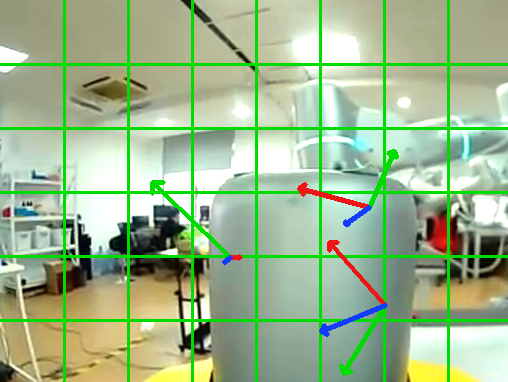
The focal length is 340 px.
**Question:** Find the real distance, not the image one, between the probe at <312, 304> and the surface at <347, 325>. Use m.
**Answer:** 0.01

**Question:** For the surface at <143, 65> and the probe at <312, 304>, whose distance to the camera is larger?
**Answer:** surface at <143, 65>

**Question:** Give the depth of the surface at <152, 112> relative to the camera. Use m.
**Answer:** 4.84

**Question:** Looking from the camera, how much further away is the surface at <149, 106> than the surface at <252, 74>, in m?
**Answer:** 0.82

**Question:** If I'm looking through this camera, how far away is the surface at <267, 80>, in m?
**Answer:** 4.11

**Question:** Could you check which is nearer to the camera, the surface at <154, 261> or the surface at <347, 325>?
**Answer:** surface at <347, 325>

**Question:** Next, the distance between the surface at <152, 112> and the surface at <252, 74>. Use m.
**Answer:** 1.78

